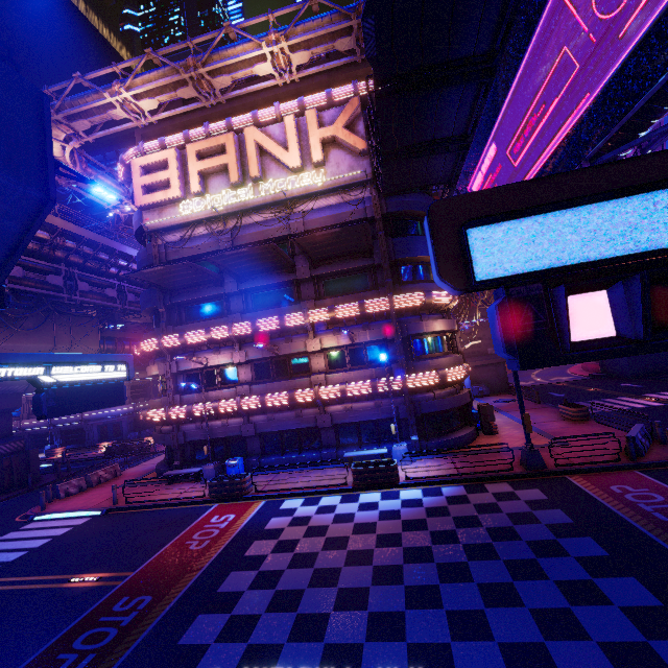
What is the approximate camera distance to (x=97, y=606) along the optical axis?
9953 millimetres

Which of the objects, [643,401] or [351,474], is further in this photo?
[643,401]

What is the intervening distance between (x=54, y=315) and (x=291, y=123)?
81.7 feet

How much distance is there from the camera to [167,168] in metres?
22.5

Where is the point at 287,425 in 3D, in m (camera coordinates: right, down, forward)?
(-2.92, 5.73, 20.97)

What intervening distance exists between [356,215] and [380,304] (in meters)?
6.06

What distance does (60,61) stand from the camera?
61.2m

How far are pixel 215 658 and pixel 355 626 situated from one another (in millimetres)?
3193

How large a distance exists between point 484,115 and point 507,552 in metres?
15.3

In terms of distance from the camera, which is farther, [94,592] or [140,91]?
[140,91]

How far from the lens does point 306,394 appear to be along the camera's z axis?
20016mm

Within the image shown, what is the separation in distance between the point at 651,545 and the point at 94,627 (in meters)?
15.3

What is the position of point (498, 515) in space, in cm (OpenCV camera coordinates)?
(583, 642, 1184)

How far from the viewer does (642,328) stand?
2.65 m

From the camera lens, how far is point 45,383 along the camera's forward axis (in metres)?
8.49

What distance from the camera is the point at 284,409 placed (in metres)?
21.2

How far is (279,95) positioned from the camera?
79.8 ft

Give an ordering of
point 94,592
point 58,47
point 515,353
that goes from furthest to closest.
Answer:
point 58,47, point 94,592, point 515,353

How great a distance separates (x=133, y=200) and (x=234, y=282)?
11997 millimetres

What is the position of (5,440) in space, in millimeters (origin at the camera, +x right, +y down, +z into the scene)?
(-25722, 8383, 26172)

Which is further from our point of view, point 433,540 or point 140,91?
point 140,91

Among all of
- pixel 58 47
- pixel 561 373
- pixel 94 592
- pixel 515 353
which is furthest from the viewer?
pixel 58 47

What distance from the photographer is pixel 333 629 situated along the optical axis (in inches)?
306
